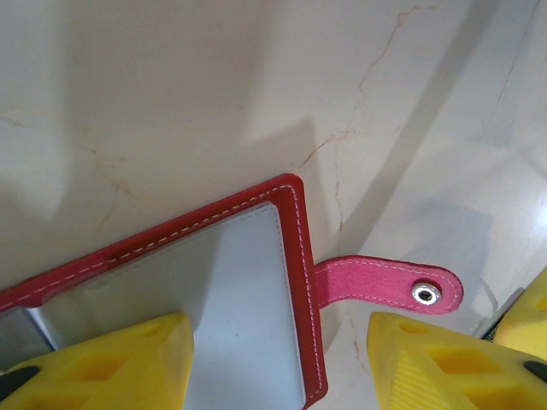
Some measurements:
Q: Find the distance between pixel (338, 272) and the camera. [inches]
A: 5.1 inches
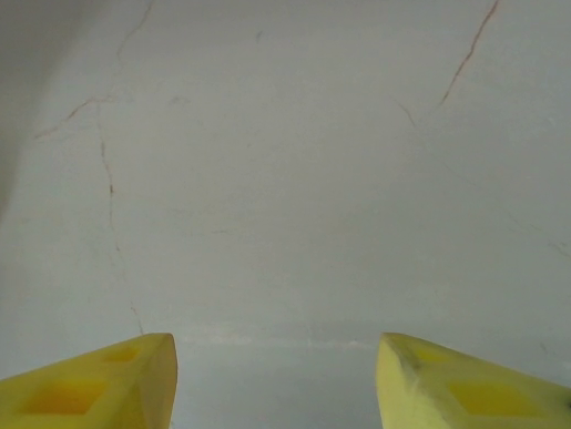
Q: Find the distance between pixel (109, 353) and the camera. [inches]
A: 3.1 inches
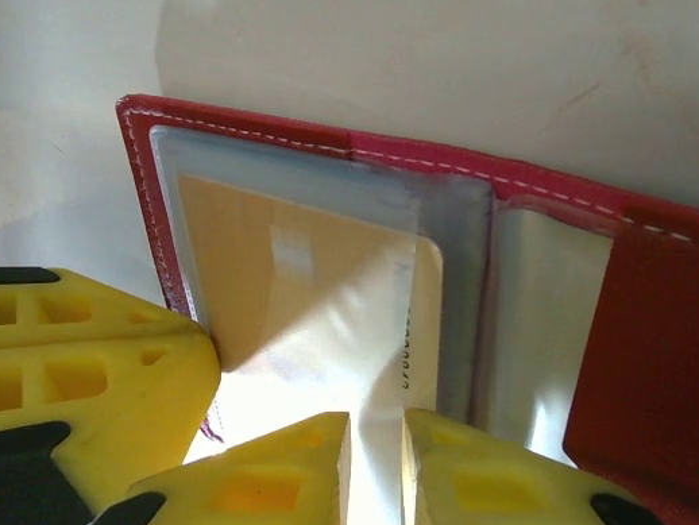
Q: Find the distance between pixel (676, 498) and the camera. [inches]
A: 2.9 inches
